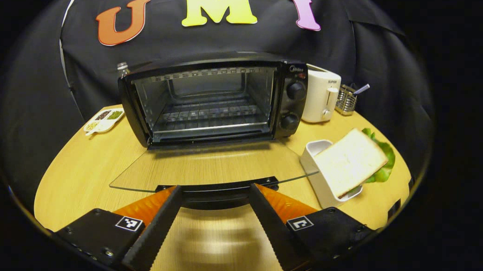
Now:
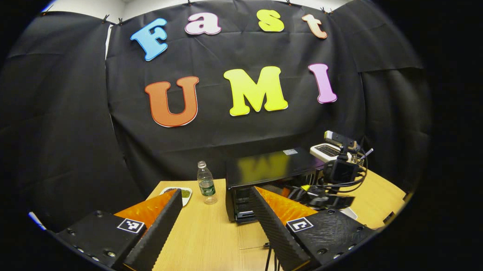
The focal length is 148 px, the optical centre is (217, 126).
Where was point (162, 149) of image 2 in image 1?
[105, 73]
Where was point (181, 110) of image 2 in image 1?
[127, 27]
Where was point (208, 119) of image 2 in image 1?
[156, 33]
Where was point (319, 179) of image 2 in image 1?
[287, 81]
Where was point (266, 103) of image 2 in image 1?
[228, 16]
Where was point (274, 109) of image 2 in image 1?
[238, 22]
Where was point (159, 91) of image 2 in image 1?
[109, 16]
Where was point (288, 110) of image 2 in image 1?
[257, 26]
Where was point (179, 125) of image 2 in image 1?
[123, 42]
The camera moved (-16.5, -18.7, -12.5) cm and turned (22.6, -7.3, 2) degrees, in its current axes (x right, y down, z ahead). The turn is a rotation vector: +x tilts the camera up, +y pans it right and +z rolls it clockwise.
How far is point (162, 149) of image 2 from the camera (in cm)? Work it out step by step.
In image 1: (105, 73)
Lens distortion: too large to triangulate
Depth by eye ≈ 77.4 cm
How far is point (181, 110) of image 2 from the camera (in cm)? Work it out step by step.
In image 1: (127, 27)
Lens distortion: too large to triangulate
Depth by eye ≈ 77.2 cm
